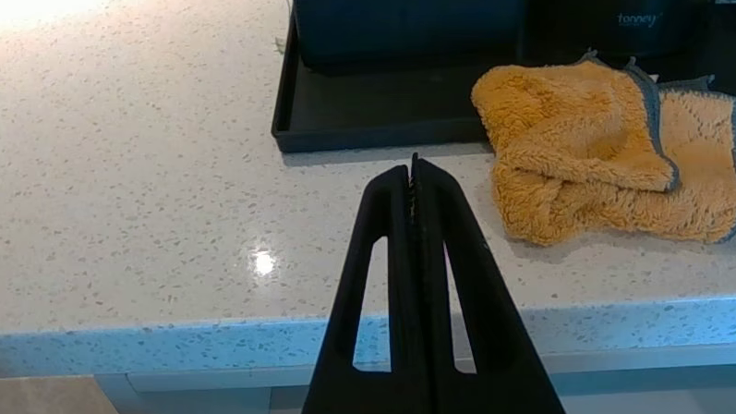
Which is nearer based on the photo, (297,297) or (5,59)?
(297,297)

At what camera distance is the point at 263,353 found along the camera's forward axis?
0.28 m

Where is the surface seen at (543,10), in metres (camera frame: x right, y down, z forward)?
(0.125, -0.140, 0.424)

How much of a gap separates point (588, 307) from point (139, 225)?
22.5cm

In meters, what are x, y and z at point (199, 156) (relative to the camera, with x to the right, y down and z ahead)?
(-0.097, -0.029, 0.345)

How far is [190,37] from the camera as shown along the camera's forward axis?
43.8 cm

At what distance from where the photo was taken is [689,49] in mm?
417

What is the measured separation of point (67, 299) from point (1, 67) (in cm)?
23.8

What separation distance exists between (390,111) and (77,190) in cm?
18.8

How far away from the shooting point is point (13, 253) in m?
0.30

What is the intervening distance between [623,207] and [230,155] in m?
0.21

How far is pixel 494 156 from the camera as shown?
0.34 m

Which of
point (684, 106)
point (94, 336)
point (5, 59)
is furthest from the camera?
point (5, 59)

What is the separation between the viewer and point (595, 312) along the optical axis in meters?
0.27

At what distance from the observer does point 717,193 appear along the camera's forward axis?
0.980 ft

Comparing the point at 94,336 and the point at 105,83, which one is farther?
the point at 105,83

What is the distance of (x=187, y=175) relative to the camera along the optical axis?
0.33 metres
